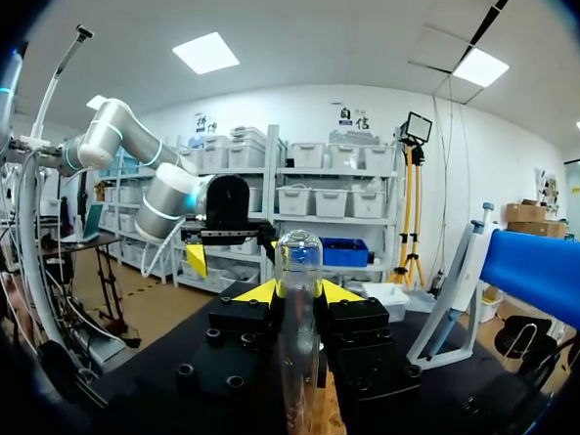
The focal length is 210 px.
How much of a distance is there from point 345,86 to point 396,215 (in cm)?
174.8

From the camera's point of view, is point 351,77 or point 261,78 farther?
point 261,78

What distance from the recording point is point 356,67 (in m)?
1.797

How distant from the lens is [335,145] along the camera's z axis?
68.66 inches

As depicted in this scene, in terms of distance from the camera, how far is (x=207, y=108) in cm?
255.0

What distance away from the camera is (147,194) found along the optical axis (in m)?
0.371

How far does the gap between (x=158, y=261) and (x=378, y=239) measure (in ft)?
9.637

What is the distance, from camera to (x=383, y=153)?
1636 mm

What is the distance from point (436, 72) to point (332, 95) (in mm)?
1376

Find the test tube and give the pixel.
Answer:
(298, 272)

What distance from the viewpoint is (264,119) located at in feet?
7.841

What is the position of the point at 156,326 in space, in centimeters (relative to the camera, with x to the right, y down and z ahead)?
(-113.3, 93.0, 130.1)

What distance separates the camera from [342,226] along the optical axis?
2.272 metres

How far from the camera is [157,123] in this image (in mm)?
2750

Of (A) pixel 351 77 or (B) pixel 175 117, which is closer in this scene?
(A) pixel 351 77

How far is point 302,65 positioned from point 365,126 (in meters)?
1.040

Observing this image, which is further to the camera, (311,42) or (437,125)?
(437,125)

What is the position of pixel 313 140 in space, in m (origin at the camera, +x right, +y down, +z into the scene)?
(0.269, -0.901, 2.285)
